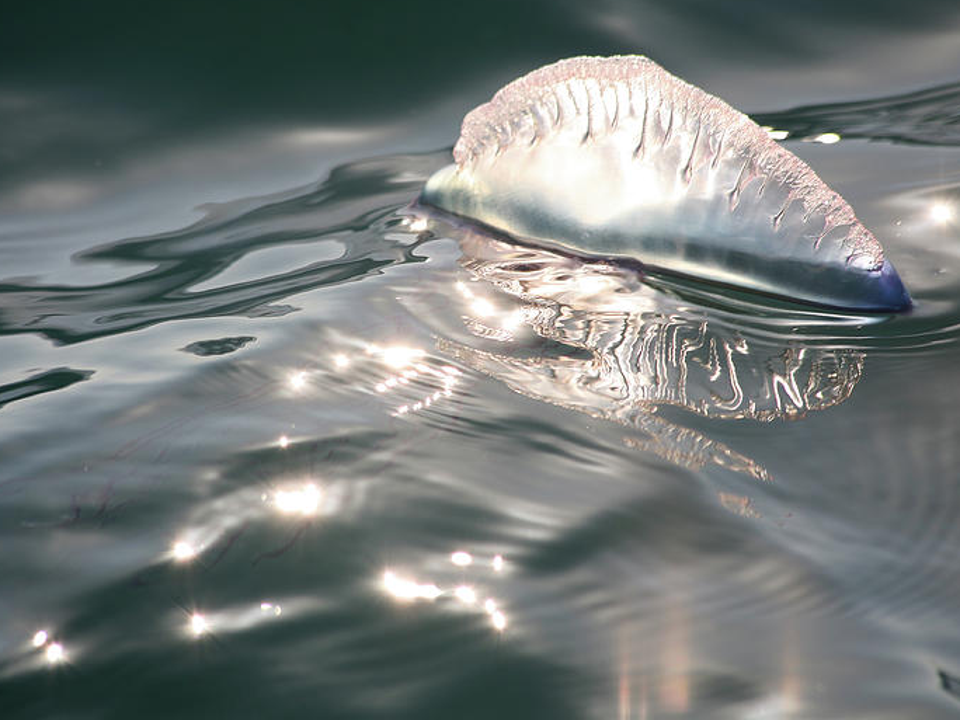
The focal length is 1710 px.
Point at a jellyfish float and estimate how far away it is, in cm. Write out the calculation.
Location: (657, 187)
Endpoints: (463, 124), (893, 267)
Size in the image = √((893 - 463)² + (267 - 124)²) = 453 px
Real size ≈ 17.0 cm
Depth = focal length × real size / size in the image = 1710 × 17.0 / 453 = 64.2 cm
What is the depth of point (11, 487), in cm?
51.5
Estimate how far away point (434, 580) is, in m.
0.478
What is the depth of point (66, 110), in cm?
83.5
